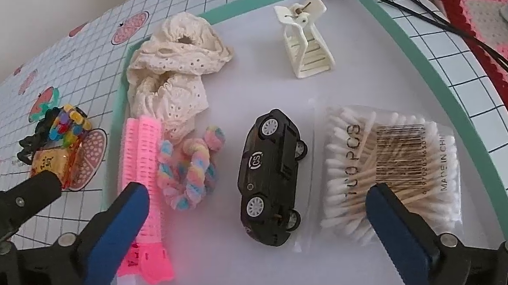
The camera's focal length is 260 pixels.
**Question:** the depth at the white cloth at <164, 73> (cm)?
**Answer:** Estimated at 19 cm.

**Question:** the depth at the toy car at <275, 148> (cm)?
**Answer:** Estimated at 13 cm.

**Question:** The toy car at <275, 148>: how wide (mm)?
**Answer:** Roughly 31 mm.

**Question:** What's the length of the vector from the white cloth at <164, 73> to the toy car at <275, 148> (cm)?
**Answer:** The distance is about 11 cm.

